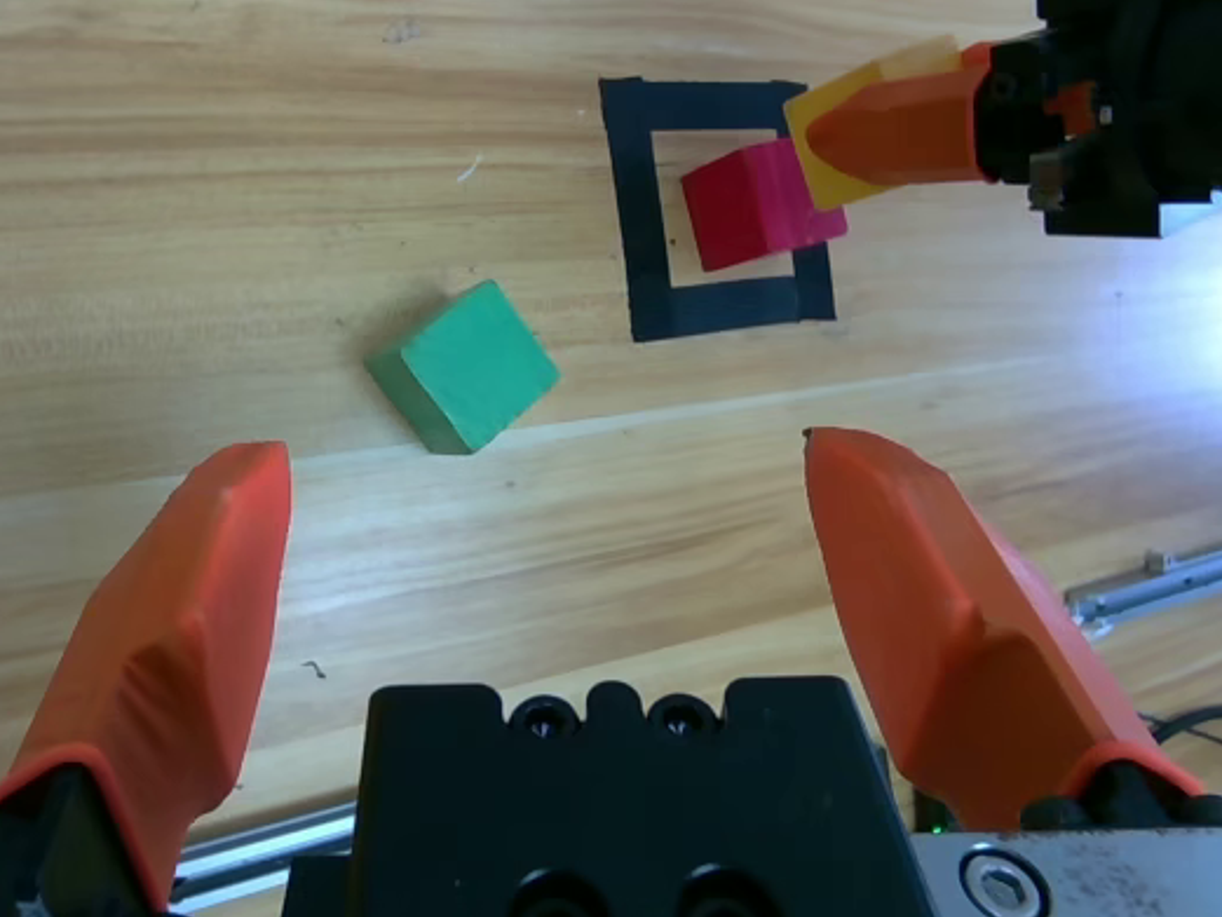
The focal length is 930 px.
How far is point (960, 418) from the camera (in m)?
0.421
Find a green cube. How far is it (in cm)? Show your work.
Pixel: (472, 369)
Opposite edges: (404, 417), (529, 329)
Span in the image = sqrt((529 - 404)^2 + (417 - 329)^2) = 153 px
Actual span ≈ 5.1 cm
Distance from the camera = focal length * actual span / span in the image = 930 * 5.1 / 153 = 31.0 cm
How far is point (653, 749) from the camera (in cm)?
7.8
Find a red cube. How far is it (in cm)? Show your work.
Pixel: (754, 209)
Opposite edges: (749, 146), (777, 253)
Span in the image = sqrt((777 - 749)^2 + (253 - 146)^2) = 111 px
Actual span ≈ 4.0 cm
Distance from the camera = focal length * actual span / span in the image = 930 * 4.0 / 111 = 33.5 cm
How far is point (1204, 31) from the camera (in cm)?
20.9
